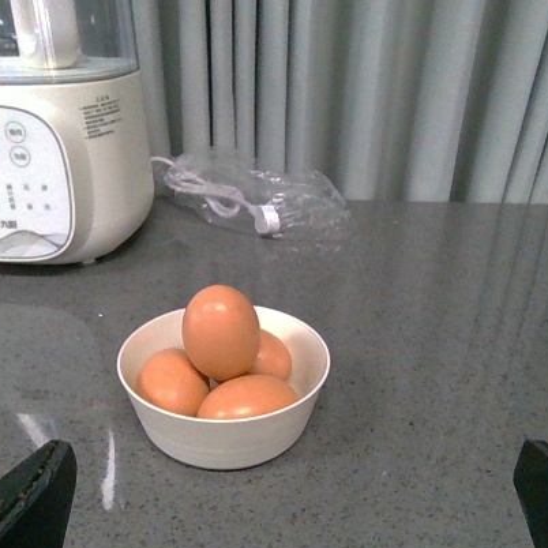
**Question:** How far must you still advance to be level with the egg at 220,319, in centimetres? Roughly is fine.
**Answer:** 17 cm

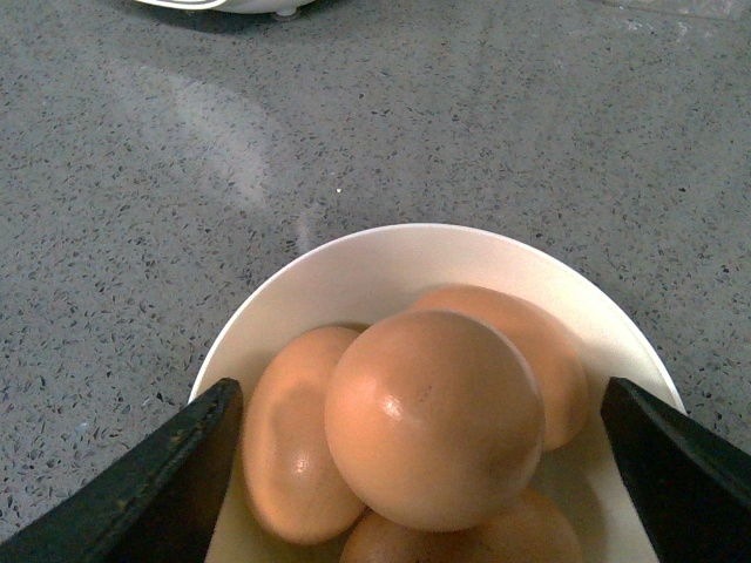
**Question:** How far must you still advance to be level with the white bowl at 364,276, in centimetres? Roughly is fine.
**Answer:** 4 cm

